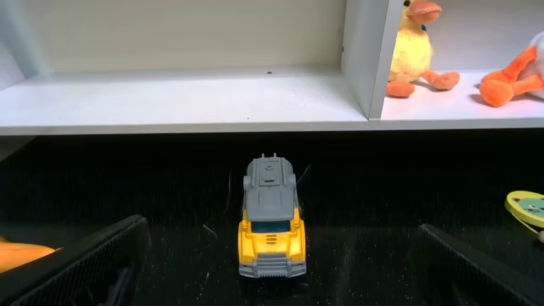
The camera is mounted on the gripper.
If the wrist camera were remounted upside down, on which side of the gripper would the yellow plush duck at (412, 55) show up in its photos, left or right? left
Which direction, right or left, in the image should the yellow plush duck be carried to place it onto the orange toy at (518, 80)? right
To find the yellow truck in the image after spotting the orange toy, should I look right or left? left
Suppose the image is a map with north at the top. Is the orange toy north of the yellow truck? yes
